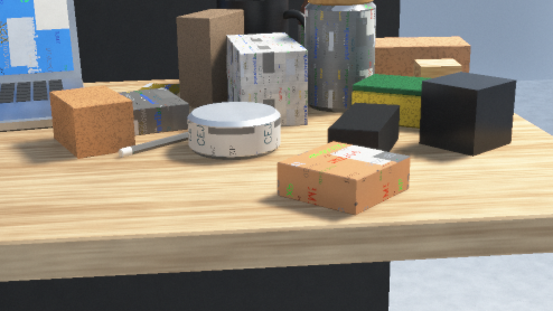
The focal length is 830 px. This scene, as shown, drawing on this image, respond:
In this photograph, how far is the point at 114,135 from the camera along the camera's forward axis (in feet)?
2.48

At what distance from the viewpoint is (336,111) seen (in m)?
0.90

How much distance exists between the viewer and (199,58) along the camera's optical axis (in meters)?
0.92

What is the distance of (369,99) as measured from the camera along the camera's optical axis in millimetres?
845

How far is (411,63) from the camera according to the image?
0.99 meters

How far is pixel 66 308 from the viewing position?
4.749 feet

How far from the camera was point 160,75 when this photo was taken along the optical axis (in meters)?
1.35

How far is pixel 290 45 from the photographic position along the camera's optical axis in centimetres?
85.9

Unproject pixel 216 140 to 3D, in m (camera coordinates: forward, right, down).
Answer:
(0.729, -0.053, -0.013)

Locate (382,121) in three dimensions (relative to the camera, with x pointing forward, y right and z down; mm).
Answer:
(725, 91, -29)

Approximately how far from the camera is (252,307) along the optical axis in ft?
4.88
